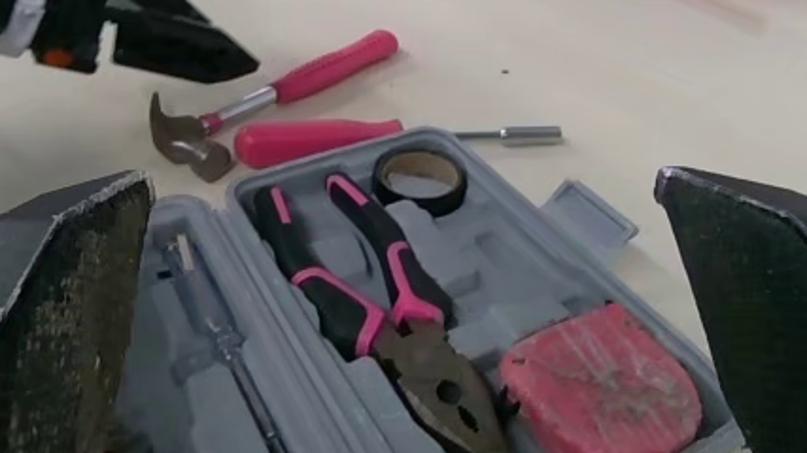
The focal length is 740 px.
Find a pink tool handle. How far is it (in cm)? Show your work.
Pixel: (269, 144)
Edges: (234, 147), (376, 137)
Size in the image = √((376 - 234)² + (147 - 137)²) = 142 px
Actual size ≈ 7.1 cm
Depth = focal length × actual size / size in the image = 740 × 7.1 / 142 = 37.0 cm
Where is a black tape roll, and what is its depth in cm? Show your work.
Pixel: (429, 178)
Edges: (374, 168), (465, 191)
Size in the image = √((465 - 374)² + (191 - 168)²) = 94 px
Actual size ≈ 4.3 cm
Depth = focal length × actual size / size in the image = 740 × 4.3 / 94 = 33.9 cm
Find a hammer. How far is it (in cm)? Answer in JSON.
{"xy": [180, 134], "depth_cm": 38.5}
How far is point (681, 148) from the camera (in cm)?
38.8
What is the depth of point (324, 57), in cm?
44.6
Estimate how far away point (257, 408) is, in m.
0.244
